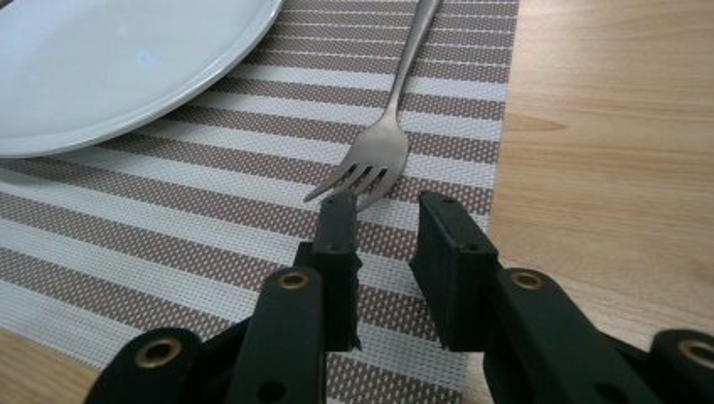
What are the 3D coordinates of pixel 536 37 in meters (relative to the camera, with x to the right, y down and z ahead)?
(0.086, -0.078, 0.172)

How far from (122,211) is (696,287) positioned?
202mm

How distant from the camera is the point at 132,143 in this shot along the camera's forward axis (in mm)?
174

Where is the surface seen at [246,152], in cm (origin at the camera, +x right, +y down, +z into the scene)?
(-4.7, -2.2, 15.9)

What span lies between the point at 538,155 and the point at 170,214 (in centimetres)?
14.5

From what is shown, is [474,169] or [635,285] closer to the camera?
[635,285]

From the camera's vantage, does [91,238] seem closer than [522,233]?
No

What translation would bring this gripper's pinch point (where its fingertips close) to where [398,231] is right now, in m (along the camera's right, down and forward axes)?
(0.006, 0.002, 0.015)

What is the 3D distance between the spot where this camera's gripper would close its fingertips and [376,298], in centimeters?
2.3

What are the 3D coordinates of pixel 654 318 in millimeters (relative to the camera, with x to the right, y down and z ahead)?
(84, 33, 102)

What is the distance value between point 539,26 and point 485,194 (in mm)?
104

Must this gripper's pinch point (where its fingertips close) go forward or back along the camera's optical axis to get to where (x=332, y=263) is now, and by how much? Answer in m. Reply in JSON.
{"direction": "back", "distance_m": 0.038}

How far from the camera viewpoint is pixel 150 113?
0.154 meters

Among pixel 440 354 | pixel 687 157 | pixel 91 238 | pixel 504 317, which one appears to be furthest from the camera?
pixel 91 238

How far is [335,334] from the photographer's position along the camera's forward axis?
7.7 cm

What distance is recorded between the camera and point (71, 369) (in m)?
0.119

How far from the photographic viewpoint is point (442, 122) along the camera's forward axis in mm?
152

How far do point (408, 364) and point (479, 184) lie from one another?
6.7cm

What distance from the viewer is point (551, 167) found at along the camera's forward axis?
133 millimetres

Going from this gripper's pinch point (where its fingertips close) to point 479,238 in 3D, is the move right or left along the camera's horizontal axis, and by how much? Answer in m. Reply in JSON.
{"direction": "right", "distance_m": 0.017}

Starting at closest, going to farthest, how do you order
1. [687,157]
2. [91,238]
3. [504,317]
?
[504,317] < [687,157] < [91,238]

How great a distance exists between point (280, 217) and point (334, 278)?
0.226ft

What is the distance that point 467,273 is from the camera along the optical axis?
0.240 feet

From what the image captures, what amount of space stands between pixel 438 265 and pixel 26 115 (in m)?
0.229

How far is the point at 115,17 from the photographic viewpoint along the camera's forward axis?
239 mm

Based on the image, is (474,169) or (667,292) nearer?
(667,292)

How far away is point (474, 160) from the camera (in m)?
0.139
